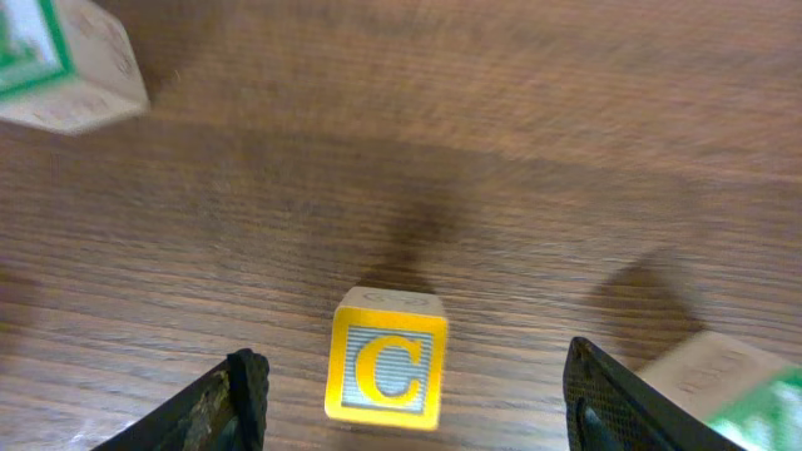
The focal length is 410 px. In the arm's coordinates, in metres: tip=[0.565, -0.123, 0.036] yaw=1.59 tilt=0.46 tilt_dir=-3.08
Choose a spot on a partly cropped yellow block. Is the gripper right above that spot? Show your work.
Partly cropped yellow block: pixel (391, 325)
Going straight down, the gripper lands at: (399, 356)
Gap right in the image: about -0.003 m
Gap up in the image: about 0.008 m
Image right, in the arm's axes = (cos(yaw), sin(yaw)) = (cos(1.59), sin(1.59)) = (-0.019, 1.000)
Image up, in the arm's axes = (-sin(yaw), cos(yaw)) = (-1.000, -0.019)
Move = gap right * image right + gap up * image up = -0.003 * (-0.019, 1.000) + 0.008 * (-1.000, -0.019) = (-0.008, -0.003) m
New position = tip + move = (0.565, -0.123) + (-0.008, -0.003) = (0.557, -0.126) m
Distance to move = sqrt((-0.008)^2 + (-0.003)^2) = 0.009 m
Lined up (within 0.02 m)? 0.009 < 0.02, so yes
